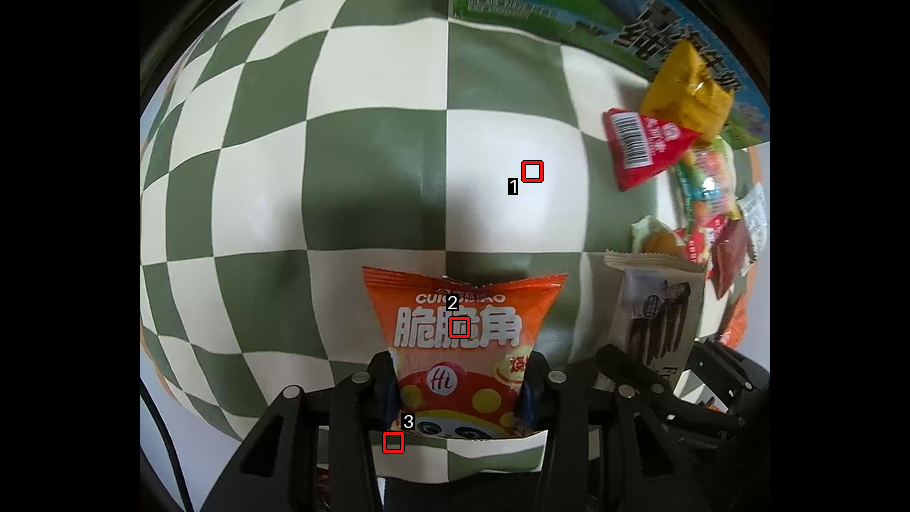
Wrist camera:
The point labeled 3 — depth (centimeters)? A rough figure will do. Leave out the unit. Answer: 14
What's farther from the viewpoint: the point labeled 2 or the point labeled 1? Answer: point labeled 1
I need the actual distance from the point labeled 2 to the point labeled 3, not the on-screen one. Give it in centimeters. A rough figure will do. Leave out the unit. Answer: 13
